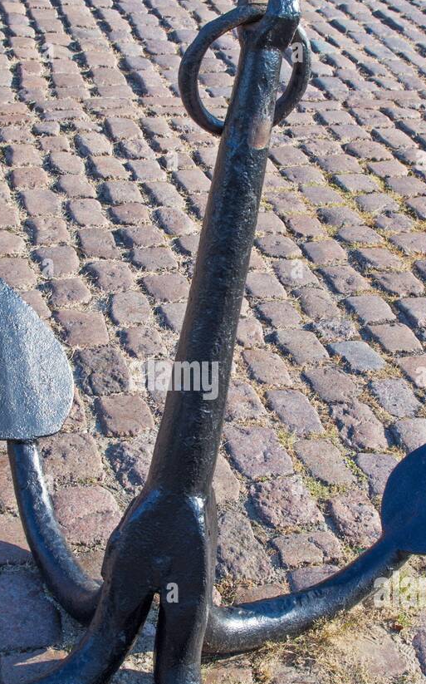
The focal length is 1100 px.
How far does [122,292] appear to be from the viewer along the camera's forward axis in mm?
3967

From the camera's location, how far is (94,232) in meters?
4.31

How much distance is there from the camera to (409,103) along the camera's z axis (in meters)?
5.65

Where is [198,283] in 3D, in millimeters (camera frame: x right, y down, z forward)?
(-28, -109, 2087)

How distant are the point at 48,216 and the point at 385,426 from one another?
1.67 m

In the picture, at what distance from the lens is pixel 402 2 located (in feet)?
22.6

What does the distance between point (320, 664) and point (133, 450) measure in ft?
2.98

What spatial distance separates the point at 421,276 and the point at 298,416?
1.08 metres

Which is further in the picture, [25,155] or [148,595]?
[25,155]

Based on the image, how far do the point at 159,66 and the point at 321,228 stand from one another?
64.3 inches

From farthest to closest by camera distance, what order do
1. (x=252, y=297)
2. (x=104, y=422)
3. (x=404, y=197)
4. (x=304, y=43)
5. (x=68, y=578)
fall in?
(x=404, y=197), (x=252, y=297), (x=104, y=422), (x=68, y=578), (x=304, y=43)

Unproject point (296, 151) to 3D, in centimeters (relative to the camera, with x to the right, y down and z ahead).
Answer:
(38, -86, 510)

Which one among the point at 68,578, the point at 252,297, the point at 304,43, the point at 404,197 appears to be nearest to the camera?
the point at 304,43

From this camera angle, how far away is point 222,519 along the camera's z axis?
9.98ft

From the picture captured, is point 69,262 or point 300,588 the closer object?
point 300,588

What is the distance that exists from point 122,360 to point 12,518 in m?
0.83

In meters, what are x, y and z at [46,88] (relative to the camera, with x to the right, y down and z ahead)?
(-0.80, -1.21, 5.33)

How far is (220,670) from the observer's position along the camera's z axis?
257cm

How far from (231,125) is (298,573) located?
135cm

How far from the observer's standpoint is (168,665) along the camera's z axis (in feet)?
7.49

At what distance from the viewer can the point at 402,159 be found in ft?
16.8

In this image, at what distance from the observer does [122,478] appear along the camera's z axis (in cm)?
314
